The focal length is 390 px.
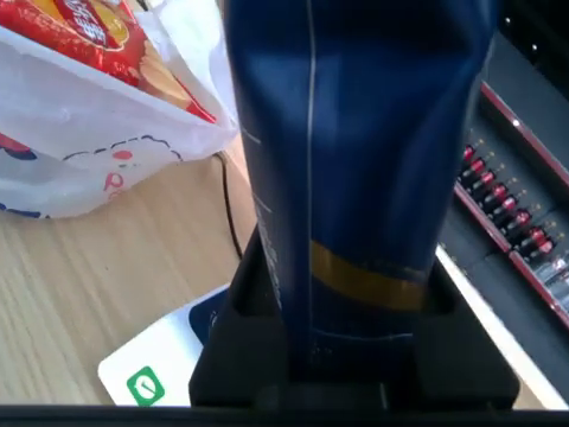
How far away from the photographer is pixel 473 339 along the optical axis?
0.242 ft

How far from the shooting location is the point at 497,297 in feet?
5.859

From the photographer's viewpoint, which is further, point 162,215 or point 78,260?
point 162,215

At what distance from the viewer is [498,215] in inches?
67.56

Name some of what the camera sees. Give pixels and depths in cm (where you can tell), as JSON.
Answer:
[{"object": "scanner", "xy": [157, 375], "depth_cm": 20.3}, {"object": "tube", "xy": [352, 142]}, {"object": "white plastic bag", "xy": [32, 129], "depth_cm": 20.9}]

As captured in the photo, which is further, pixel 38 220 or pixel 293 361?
pixel 38 220

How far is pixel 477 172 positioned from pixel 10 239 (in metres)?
1.878

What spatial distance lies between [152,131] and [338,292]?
0.704ft

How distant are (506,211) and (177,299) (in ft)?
5.806

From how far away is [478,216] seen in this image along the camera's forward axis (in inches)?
66.88

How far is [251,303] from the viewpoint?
0.285 feet

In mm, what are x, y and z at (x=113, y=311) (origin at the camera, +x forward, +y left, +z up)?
(253, 109, -62)

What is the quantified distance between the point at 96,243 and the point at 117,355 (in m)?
0.099

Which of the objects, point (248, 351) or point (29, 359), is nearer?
point (248, 351)

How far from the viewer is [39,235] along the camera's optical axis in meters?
0.248

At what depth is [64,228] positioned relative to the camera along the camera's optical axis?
0.266 metres

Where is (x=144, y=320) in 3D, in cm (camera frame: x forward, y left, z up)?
(26.9, 9.5, -7.3)

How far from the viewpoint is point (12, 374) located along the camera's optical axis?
0.187 m
